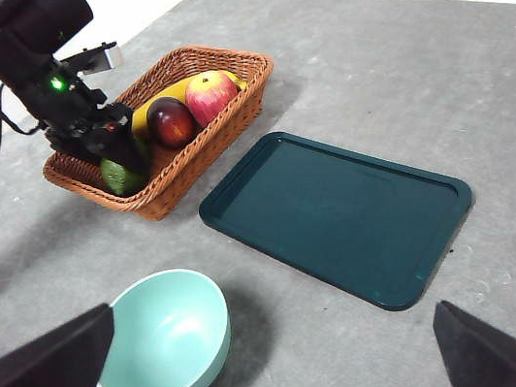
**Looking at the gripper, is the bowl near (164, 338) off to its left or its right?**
left

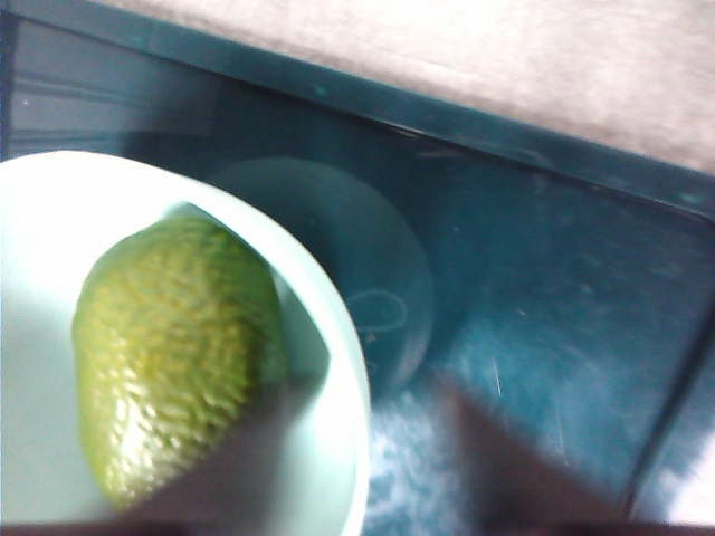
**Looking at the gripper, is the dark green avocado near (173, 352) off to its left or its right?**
left

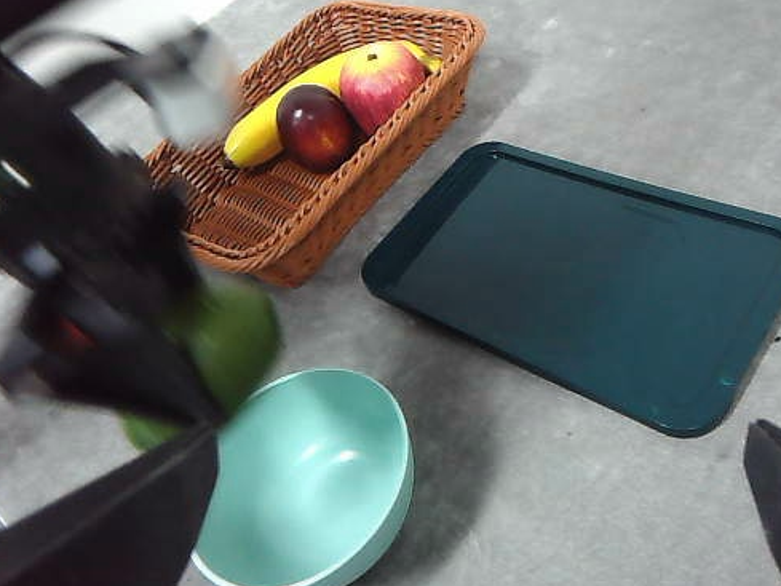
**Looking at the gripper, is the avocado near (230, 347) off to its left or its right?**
left

